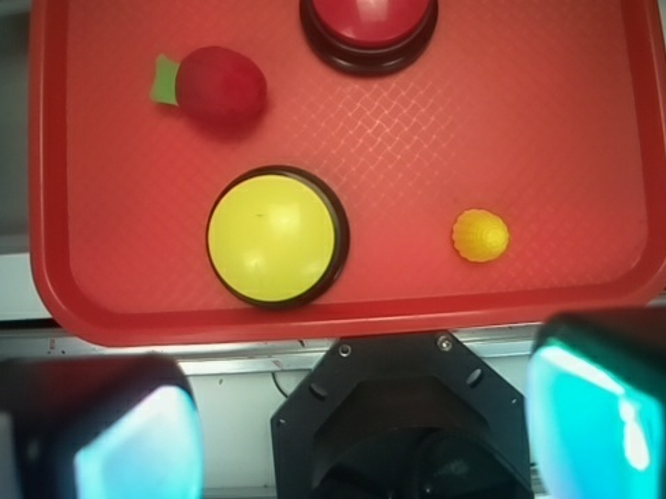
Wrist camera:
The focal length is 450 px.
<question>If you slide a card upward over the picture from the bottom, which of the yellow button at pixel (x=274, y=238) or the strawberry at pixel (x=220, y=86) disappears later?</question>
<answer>the strawberry</answer>
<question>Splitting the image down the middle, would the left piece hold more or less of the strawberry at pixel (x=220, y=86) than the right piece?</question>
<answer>more</answer>
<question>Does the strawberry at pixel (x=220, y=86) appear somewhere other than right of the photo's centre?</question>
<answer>yes</answer>
